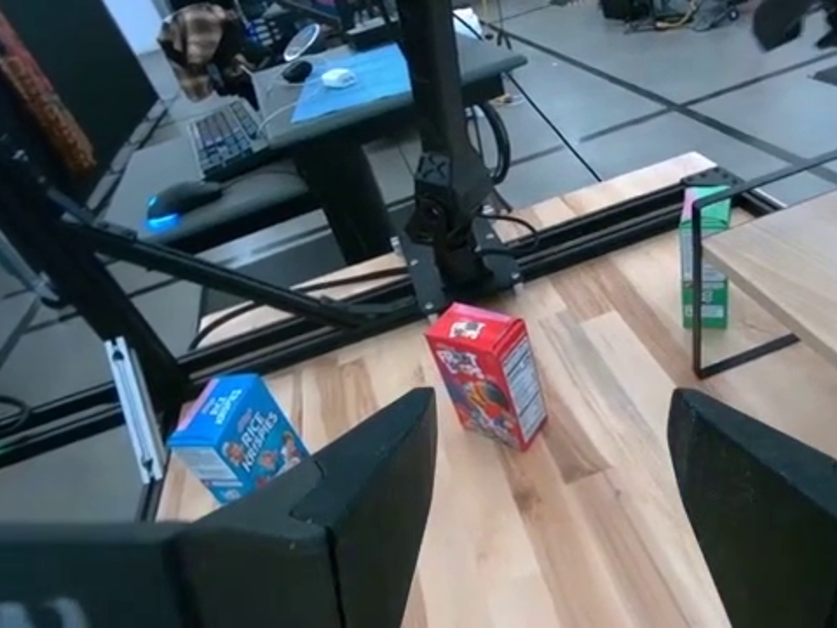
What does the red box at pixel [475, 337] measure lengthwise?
Around 5.4 in, longest side.
